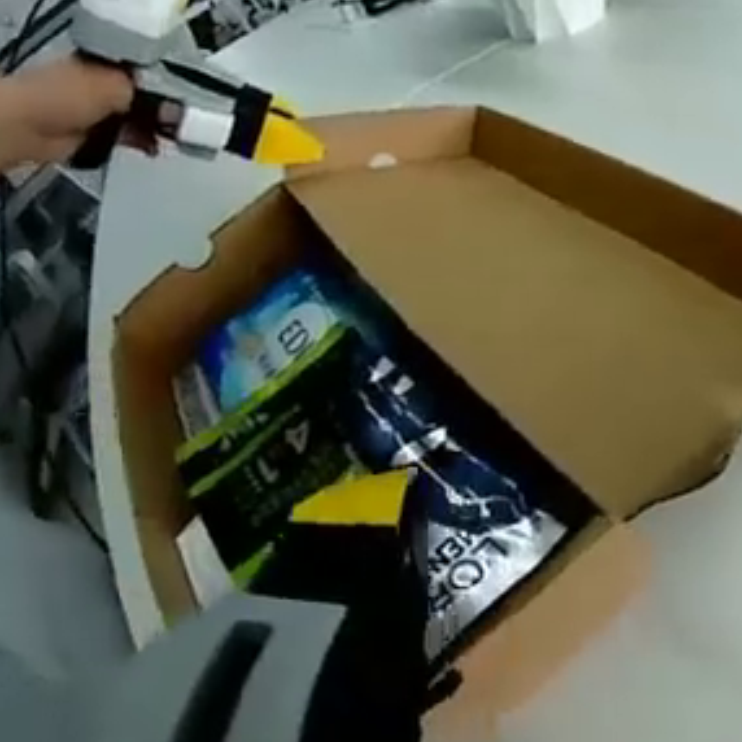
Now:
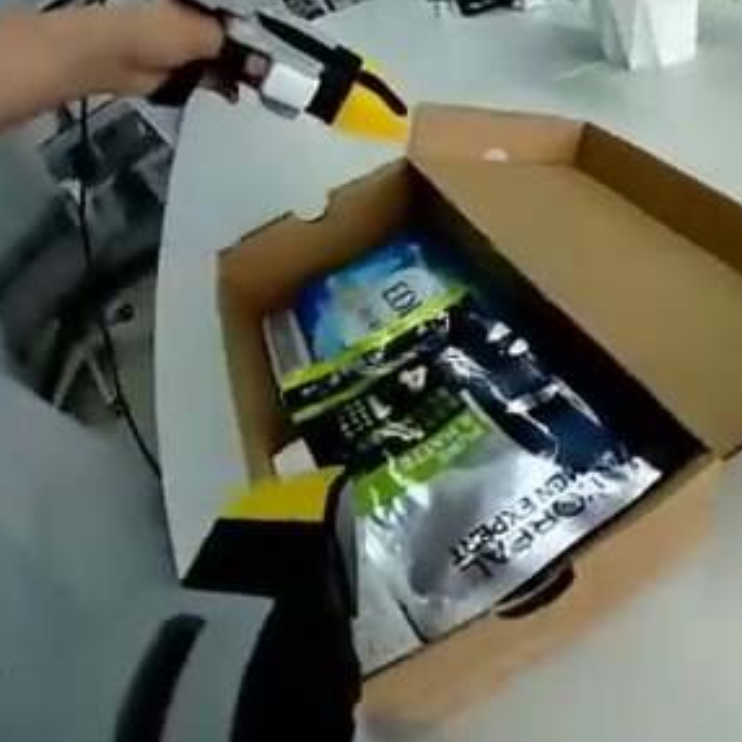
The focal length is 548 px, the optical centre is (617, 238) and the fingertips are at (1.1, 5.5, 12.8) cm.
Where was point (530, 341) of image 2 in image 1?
[414, 378]
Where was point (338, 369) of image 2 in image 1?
[228, 433]
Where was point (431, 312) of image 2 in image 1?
[317, 354]
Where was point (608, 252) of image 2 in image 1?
[497, 257]
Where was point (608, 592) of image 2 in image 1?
[516, 677]
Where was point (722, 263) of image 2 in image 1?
[643, 246]
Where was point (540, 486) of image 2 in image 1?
[432, 554]
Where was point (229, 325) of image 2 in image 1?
[125, 396]
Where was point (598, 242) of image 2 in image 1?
[487, 246]
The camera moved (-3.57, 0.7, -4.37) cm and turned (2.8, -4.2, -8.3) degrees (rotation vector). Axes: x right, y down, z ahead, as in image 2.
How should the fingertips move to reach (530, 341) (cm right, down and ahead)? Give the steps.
In image 1: (414, 378)
Lens distortion: too large to triangulate
Depth by eye ~ 26.2 cm
Right of the camera = (x - centre x) * depth / focal length = (530 - 617) * 26.2 / 548 = -4.2 cm
Down from the camera = (y - centre y) * depth / focal length = (341 - 238) * 26.2 / 548 = 4.9 cm
From the fingertips = (right, down, depth) - fingertips = (-4.2, 4.9, 26.2) - (1.1, 5.5, 12.8) = (-5.3, -0.6, 13.4) cm
If I closed now, would that point be between the fingertips? no
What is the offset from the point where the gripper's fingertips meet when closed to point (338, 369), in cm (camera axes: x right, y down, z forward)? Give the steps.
In image 1: (228, 433)
Lens distortion: too large to triangulate
Depth by eye ~ 24.8 cm
Right of the camera ~ -14.2 cm
Down from the camera ~ 6.7 cm
From the fingertips = (right, down, depth) - fingertips = (-14.2, 6.7, 24.8) - (1.1, 5.5, 12.8) = (-15.3, 1.2, 12.0) cm
If I closed now, would that point be between the fingertips? no
